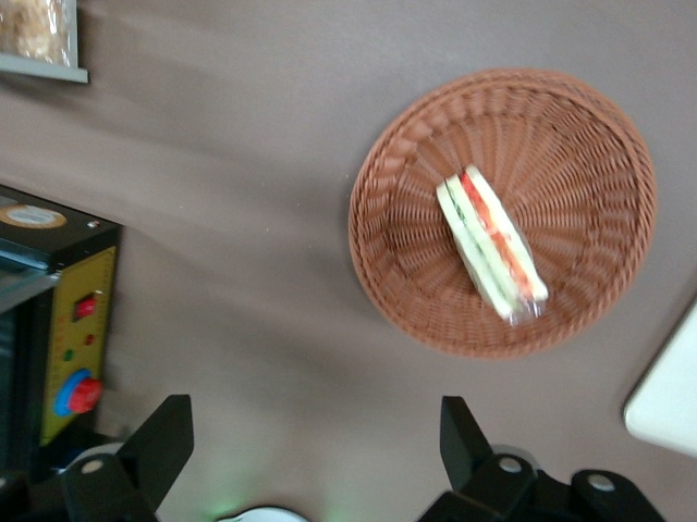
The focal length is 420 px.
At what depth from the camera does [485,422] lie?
0.557 meters

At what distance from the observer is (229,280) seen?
0.518 metres

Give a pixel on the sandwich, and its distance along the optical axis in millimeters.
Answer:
(492,244), 388 millimeters

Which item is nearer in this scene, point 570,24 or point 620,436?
point 570,24

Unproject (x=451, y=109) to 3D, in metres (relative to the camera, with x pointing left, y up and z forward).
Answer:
(-0.096, 0.151, 0.404)

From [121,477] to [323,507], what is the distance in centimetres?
61.2

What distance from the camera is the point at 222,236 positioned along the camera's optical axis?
501 millimetres

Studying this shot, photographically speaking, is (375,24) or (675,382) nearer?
(375,24)

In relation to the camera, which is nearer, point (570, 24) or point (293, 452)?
point (570, 24)

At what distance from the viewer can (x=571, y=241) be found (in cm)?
45.6

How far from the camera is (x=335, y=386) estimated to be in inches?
21.93

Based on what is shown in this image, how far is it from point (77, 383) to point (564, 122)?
608 mm

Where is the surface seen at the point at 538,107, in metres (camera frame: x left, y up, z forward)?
(-0.178, 0.152, 0.400)

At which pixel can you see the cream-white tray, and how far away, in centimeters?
(669, 404), 52.2 centimeters

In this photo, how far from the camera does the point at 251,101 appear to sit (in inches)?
17.62

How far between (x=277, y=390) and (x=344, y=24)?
0.444m

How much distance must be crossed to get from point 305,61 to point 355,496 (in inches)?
22.88

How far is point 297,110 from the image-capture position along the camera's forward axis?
44.7 centimetres

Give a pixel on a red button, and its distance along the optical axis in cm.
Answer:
[87, 307], 47.8 cm

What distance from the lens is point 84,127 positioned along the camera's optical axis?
471 millimetres

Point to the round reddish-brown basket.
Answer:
(392, 273)
